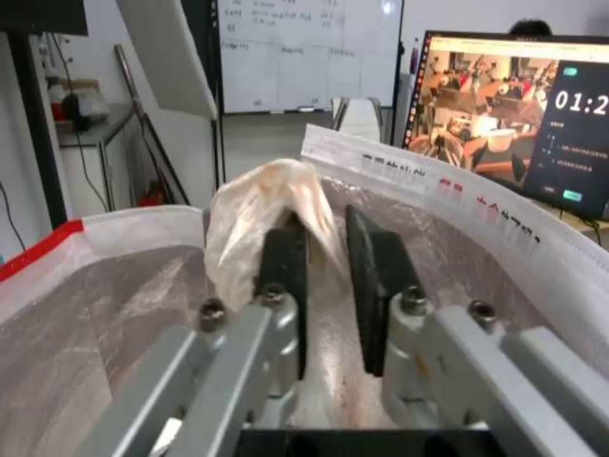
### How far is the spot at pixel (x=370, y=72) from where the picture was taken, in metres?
2.987 m

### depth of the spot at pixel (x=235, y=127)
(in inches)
110.1 in

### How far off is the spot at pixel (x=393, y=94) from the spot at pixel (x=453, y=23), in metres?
0.787 m

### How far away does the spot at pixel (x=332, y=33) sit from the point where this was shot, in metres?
2.720 m

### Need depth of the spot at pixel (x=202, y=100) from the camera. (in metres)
1.562 m

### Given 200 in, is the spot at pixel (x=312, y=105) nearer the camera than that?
Yes

